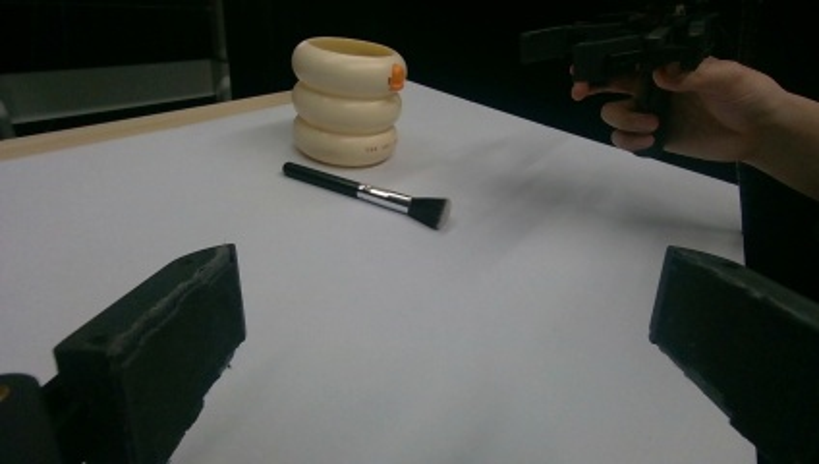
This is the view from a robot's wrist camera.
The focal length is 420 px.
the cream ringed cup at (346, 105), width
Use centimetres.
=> 9.7 cm
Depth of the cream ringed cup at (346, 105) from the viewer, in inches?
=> 14.2 in
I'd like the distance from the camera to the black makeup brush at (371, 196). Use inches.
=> 13.6 in
